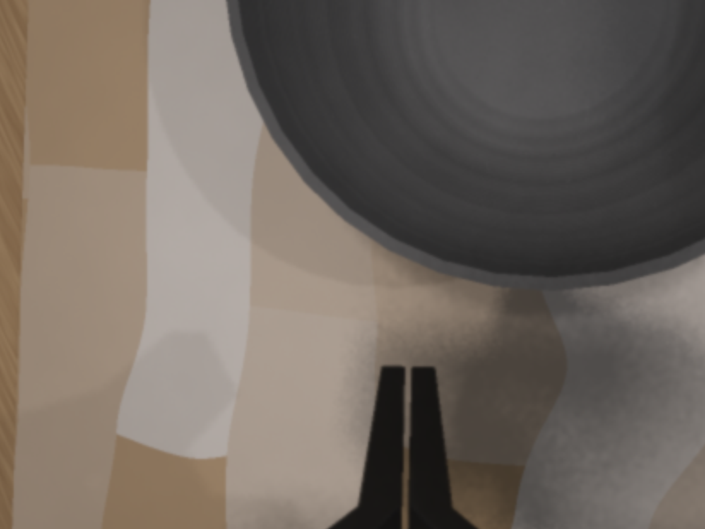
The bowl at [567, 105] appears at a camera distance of 18 centimetres.
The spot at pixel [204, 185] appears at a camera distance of 21 centimetres.
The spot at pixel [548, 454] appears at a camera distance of 19 centimetres.
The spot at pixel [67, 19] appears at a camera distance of 22 centimetres.
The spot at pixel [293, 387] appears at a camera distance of 21 centimetres.
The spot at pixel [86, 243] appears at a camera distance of 23 centimetres.
